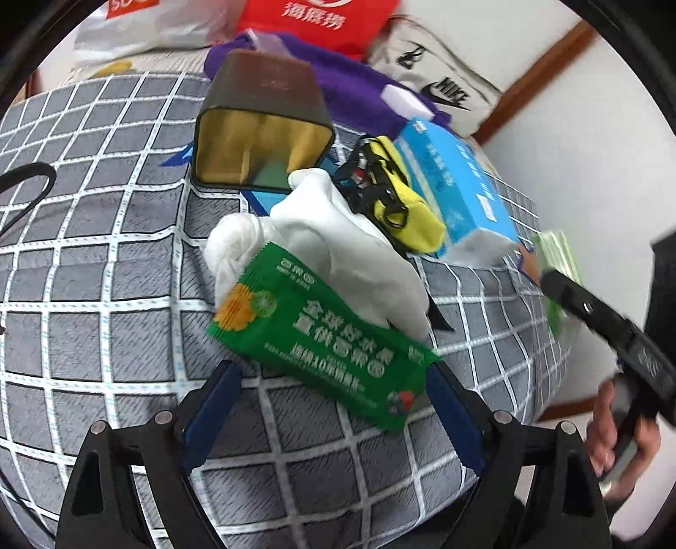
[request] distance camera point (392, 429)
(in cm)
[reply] roughly 13.2 cm
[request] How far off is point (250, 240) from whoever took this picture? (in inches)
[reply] roughly 4.5 in
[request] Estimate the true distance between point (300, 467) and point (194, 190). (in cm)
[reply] roughly 17.0 cm
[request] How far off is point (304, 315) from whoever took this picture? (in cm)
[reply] roughly 11.8 cm
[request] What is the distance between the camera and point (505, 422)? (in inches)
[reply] roughly 2.4 in
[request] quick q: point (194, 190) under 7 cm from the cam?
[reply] no
